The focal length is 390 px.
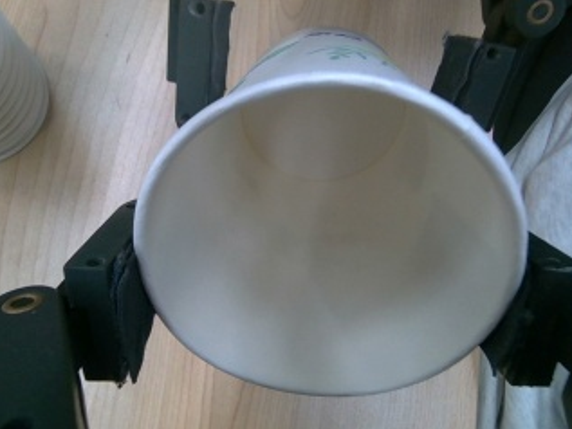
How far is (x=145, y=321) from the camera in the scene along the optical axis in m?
0.081

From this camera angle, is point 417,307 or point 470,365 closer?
point 417,307

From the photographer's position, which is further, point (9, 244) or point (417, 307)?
point (9, 244)

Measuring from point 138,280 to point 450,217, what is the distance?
0.068m

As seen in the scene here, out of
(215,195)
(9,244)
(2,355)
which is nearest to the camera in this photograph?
(2,355)

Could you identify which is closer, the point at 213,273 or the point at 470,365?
the point at 213,273

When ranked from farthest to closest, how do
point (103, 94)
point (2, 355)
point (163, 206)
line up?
point (103, 94), point (163, 206), point (2, 355)

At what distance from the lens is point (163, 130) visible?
0.196 m

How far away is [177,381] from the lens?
0.577 feet

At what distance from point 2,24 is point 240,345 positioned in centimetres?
16.1

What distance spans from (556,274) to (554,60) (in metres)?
0.232

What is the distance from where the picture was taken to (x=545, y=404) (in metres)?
0.193

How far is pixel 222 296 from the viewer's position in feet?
0.305

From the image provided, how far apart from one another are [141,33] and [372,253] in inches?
6.91

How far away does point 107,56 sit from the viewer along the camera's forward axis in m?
0.197

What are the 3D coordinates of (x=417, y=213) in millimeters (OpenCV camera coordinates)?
(33, 0, 100)

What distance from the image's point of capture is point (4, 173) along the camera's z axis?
0.584 feet

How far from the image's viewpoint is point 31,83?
170 millimetres

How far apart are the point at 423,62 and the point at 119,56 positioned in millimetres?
169

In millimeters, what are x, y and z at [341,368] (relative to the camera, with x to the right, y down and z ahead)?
(13, 35, 90)

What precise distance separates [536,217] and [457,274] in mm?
147

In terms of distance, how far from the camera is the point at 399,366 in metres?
0.087

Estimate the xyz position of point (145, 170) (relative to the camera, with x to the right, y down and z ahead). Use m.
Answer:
(-0.070, -0.022, 0.191)
